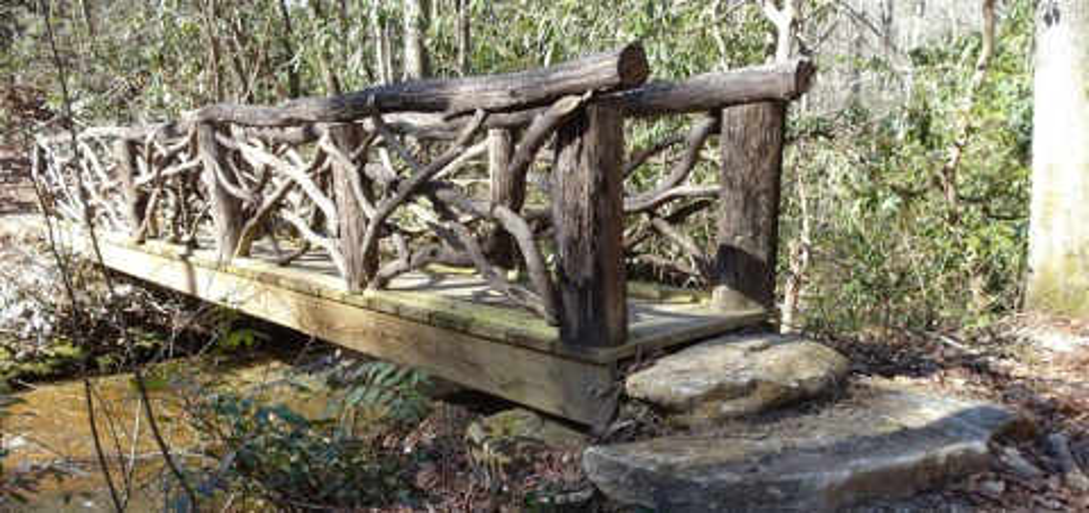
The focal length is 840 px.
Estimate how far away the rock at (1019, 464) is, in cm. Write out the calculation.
Endpoints: (1003, 447), (1037, 478)
Actual size ~ 14.8 cm
Apparent size = sqrt((1037 - 1003)**2 + (478 - 447)**2) = 46 px
Distance = focal length * actual size / apparent size = 840 * 14.8 / 46 = 270.3 cm
